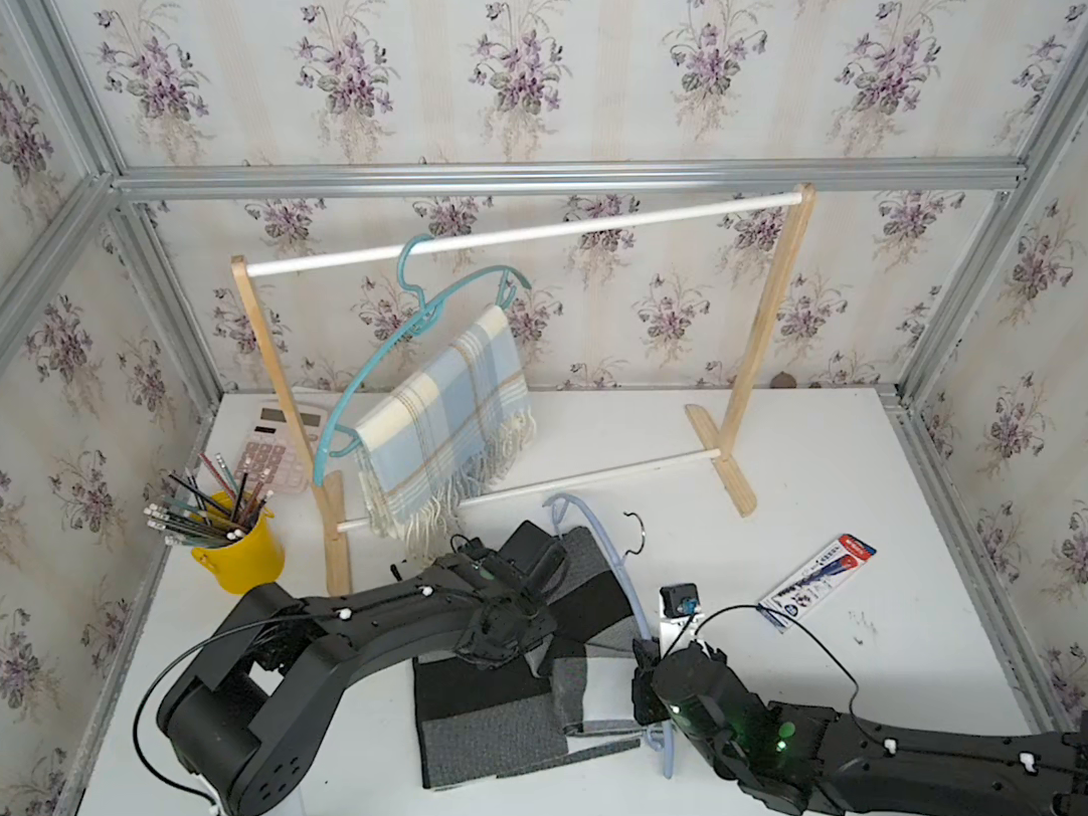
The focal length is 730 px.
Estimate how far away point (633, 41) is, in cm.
87.3
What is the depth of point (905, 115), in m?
0.936
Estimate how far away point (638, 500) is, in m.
1.086
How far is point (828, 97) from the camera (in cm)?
92.0
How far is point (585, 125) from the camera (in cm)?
94.8
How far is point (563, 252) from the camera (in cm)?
109.2
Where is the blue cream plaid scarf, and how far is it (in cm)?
(454, 437), 91.5 cm
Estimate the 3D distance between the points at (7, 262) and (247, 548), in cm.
41.1
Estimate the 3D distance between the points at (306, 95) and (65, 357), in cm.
43.8
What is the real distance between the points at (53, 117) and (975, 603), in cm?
131.5
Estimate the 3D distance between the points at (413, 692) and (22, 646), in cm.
43.9
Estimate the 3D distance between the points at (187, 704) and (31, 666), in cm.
49.8
